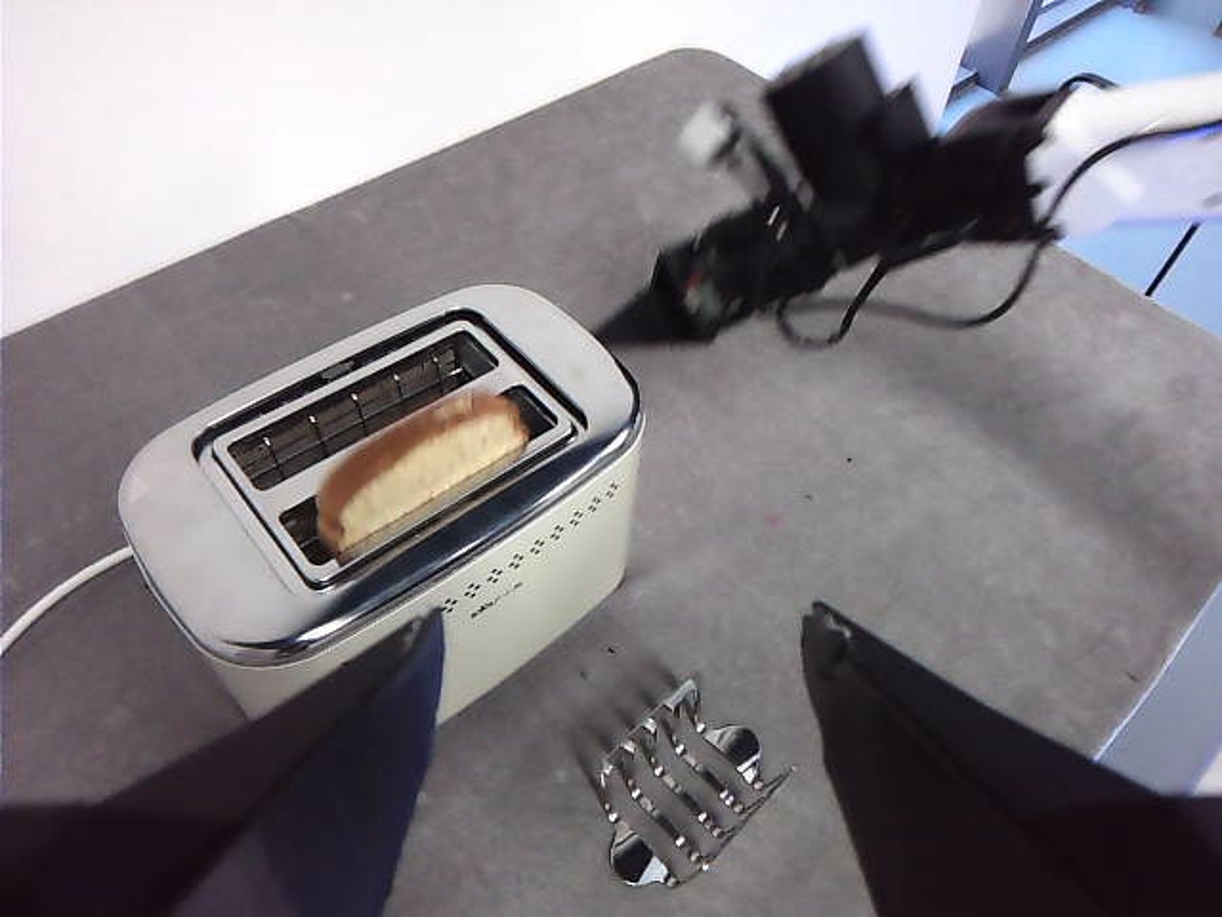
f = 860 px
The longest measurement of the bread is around 10.9 cm.
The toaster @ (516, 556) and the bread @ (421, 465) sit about 7.3 cm from each other.
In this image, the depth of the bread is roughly 39.2 cm.
